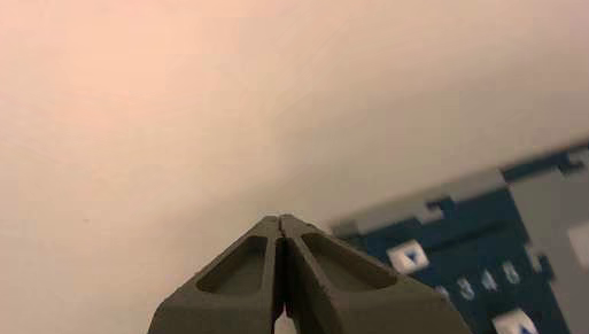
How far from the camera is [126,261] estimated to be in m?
0.369

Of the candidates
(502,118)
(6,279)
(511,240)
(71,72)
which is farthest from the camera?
(502,118)

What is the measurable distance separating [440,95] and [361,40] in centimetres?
8.0

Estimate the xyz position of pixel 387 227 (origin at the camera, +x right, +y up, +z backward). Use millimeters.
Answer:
(55, -36, -308)

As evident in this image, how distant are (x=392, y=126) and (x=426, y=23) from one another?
3.90 inches

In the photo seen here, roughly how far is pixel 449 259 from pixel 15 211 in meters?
0.312

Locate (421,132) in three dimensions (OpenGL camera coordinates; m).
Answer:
(0.103, 0.029, -0.417)

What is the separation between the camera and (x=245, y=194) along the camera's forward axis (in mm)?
390

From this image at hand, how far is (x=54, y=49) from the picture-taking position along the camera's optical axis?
391mm

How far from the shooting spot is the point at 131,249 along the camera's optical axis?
37.1cm

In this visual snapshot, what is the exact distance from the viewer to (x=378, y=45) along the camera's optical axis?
0.426 meters

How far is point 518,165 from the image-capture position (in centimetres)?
32.8

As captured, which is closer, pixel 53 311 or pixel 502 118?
pixel 53 311

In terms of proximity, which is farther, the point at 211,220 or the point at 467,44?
the point at 467,44

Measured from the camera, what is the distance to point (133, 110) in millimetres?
390

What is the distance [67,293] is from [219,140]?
16.3cm

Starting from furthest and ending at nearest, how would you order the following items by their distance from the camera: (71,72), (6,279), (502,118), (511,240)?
(502,118)
(71,72)
(6,279)
(511,240)

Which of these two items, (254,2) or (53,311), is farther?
(254,2)

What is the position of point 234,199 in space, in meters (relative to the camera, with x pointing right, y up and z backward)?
(-0.047, -0.025, -0.388)

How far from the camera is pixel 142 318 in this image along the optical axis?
36.4 cm

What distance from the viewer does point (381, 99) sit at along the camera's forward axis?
0.418 m

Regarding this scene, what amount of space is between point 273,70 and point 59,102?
0.580ft

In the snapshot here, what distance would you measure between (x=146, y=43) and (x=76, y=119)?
86 mm
